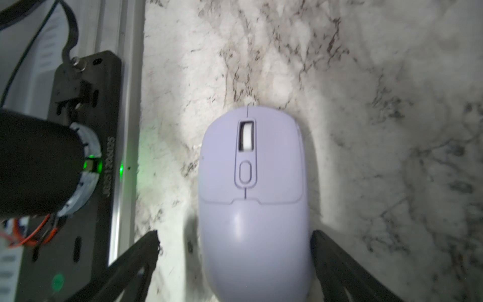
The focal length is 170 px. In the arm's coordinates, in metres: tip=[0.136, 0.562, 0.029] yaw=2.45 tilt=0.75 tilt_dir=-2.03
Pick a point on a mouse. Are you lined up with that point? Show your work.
Mouse: pixel (250, 196)
Where the gripper would land, going straight down: (238, 246)
Error right in the picture ~ 0.010 m
Error up in the picture ~ 0.025 m
Picture right, in the arm's axes = (cos(yaw), sin(yaw)) = (cos(2.45), sin(2.45)) = (-0.770, 0.638)
Picture up, in the arm's axes = (-sin(yaw), cos(yaw)) = (-0.638, -0.770)
Move = error right * picture right + error up * picture up = 0.010 * (-0.770, 0.638) + 0.025 * (-0.638, -0.770) = (-0.024, -0.013) m
New position = tip + move = (0.136, 0.562) + (-0.024, -0.013) = (0.112, 0.549) m
Length of the move = sqrt((-0.024)**2 + (-0.013)**2) = 0.027 m
Lined up (within 0.02 m)? 0.027 >= 0.02, so no
